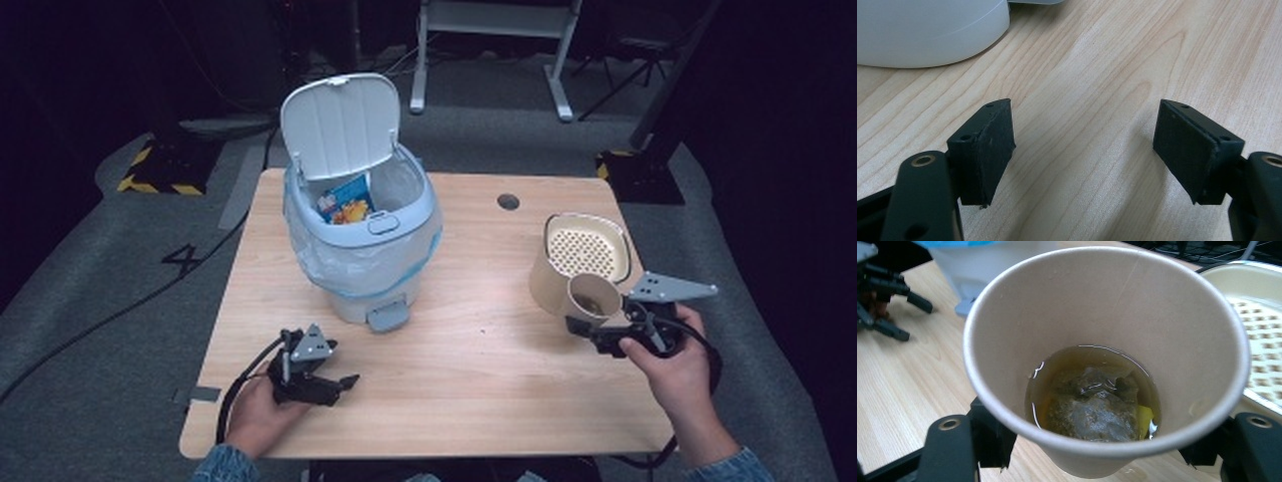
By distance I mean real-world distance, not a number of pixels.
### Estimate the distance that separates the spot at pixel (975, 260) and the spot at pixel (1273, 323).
32.6 cm

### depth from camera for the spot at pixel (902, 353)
32.9 cm

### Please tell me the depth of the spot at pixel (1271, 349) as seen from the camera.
16.9 cm

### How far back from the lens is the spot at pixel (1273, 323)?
18.6 cm

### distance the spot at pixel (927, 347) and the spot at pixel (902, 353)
3.7 cm

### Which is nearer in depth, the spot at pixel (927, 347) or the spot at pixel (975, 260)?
the spot at pixel (975, 260)

